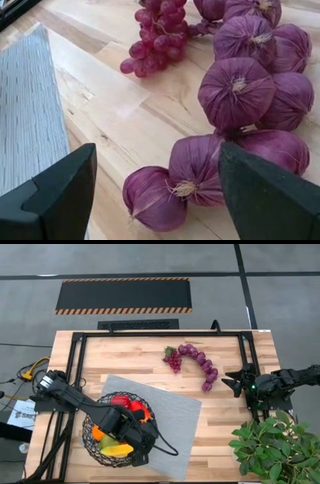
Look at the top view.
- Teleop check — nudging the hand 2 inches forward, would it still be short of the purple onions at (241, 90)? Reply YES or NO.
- YES
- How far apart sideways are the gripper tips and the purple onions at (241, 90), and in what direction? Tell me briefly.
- 2.4 inches to the right or so.
